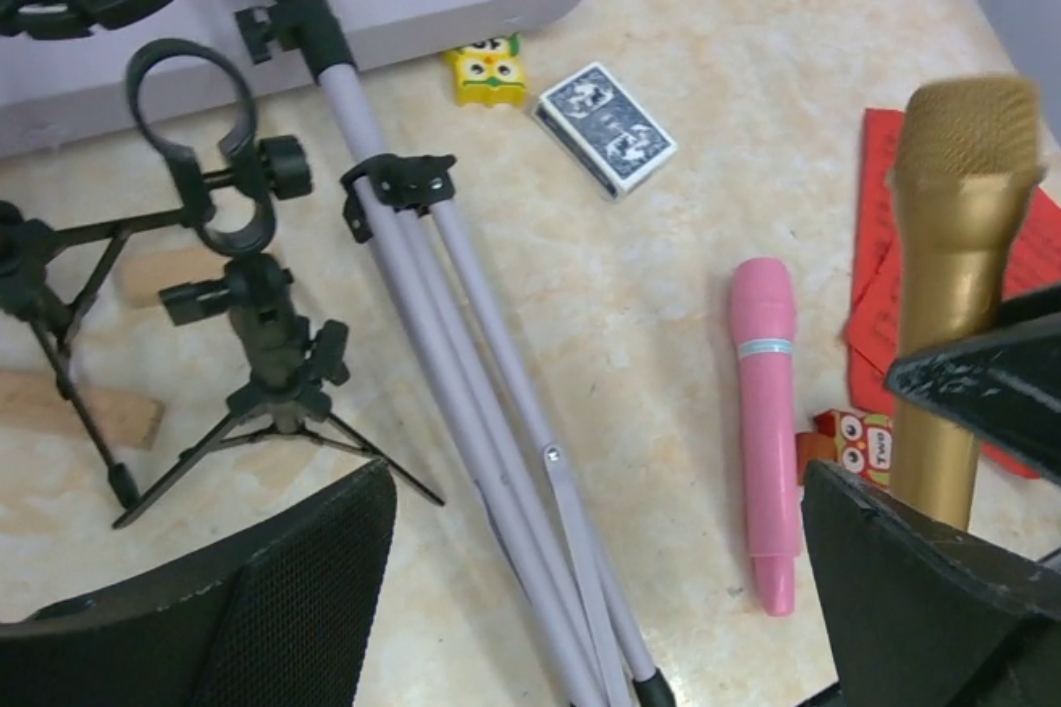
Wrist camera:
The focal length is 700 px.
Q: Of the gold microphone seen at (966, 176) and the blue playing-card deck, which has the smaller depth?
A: the gold microphone
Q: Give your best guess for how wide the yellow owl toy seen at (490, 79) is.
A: roughly 49 mm
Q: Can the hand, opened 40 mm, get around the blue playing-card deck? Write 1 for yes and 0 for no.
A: 0
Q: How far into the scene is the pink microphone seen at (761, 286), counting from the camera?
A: roughly 471 mm
